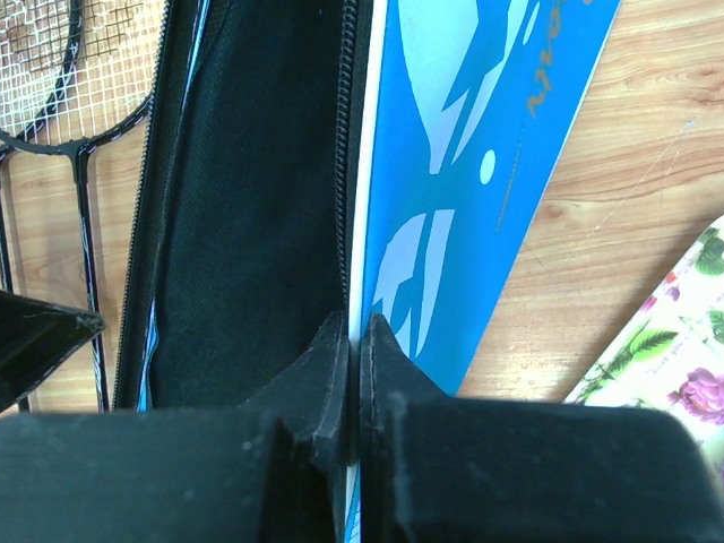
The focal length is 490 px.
**what's the real distance the spot at [549, 189] to the spot at [380, 162]
(1) 0.395 m (2) 0.794 m (3) 1.595 m (4) 0.197 m**
(4) 0.197 m

**what's the real distance the spot at [716, 108] to the spot at [638, 233]
(1) 0.045 m (2) 0.077 m**
(2) 0.077 m

**what's the real distance the spot at [39, 65] to the spot at [58, 35]
(1) 0.055 m (2) 0.039 m (3) 0.027 m (4) 0.077 m**
(3) 0.027 m

